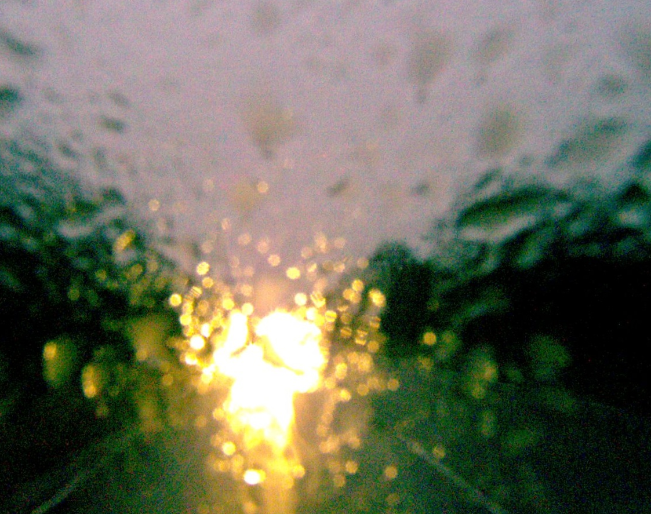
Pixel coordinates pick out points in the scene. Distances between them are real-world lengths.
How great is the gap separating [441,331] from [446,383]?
17586 mm

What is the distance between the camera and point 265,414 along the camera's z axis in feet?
32.0

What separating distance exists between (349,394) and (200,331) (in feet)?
126

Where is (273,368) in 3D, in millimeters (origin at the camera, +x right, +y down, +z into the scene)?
(-2572, 5332, 24705)

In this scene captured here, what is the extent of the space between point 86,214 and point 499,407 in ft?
86.3

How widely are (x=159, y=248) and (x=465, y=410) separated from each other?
120 feet

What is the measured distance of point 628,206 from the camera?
63.0ft

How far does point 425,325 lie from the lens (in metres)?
34.7

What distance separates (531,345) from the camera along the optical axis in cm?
2098

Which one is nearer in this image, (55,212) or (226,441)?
(226,441)

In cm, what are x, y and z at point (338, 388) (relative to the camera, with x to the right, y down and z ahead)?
(31, 348, 1371)

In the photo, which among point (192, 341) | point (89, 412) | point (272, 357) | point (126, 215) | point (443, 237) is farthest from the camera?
point (192, 341)

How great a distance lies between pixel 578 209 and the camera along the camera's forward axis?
22.6 m

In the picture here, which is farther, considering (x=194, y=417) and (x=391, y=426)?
(x=194, y=417)

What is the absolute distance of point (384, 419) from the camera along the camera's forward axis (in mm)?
9296

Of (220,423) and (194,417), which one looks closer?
(220,423)

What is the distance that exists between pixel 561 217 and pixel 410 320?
17703 millimetres

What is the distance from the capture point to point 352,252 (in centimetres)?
258

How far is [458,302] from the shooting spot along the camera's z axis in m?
28.9

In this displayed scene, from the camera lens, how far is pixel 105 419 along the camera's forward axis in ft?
30.0

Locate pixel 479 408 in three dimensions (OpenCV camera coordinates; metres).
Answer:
(2.91, 2.94, 10.24)

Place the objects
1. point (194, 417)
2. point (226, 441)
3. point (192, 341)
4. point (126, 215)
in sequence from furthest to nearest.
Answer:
1. point (192, 341)
2. point (126, 215)
3. point (194, 417)
4. point (226, 441)

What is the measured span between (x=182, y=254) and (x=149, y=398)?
40.6 m
